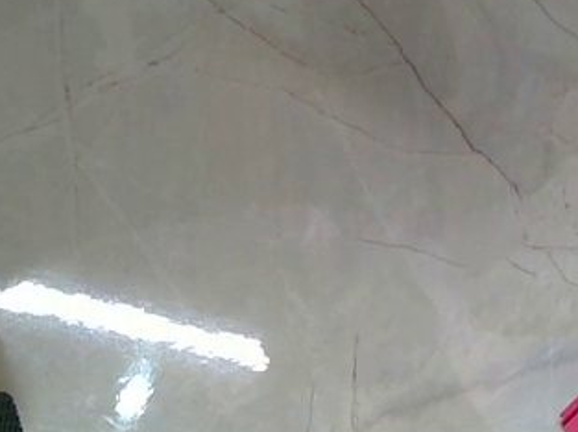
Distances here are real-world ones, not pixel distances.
- point-to-point distance the point at (433, 397)–the point at (228, 229): 60 mm.
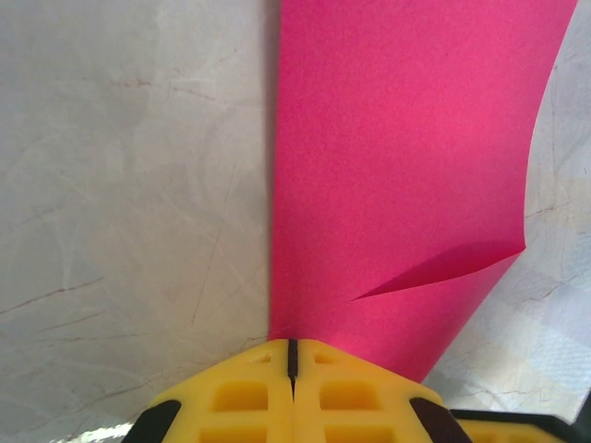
- point-to-point distance the point at (438, 152)–the point at (401, 268): 34 mm.
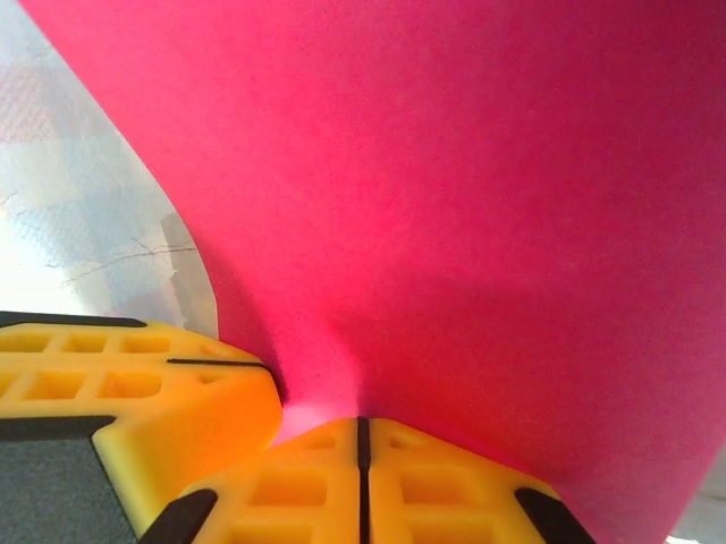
- point-to-point distance the point at (398, 307)–the point at (158, 496): 53 mm.
